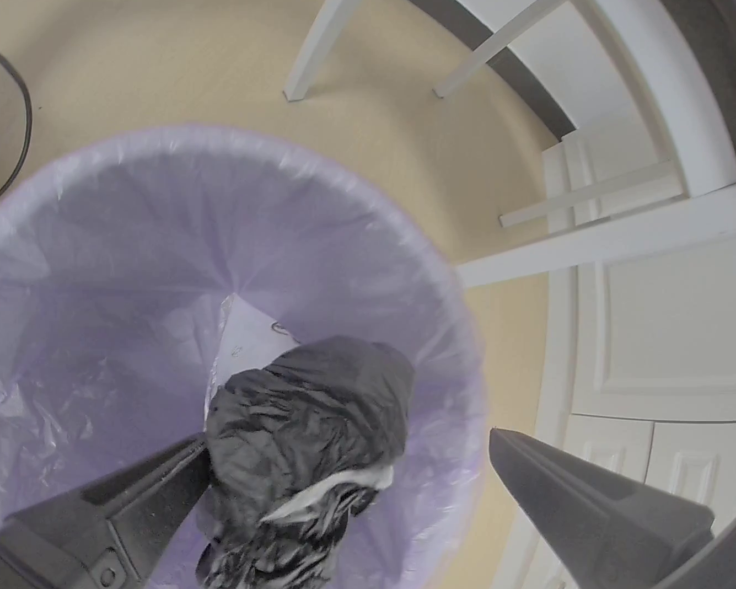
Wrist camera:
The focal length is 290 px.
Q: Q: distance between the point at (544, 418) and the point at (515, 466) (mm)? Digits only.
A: 653
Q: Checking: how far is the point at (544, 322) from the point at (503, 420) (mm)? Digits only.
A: 286
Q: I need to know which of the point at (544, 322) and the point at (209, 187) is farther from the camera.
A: point at (544, 322)
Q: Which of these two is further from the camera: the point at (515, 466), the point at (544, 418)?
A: point at (544, 418)
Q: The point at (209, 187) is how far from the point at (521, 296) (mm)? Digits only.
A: 655
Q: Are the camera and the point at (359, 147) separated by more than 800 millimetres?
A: Nope
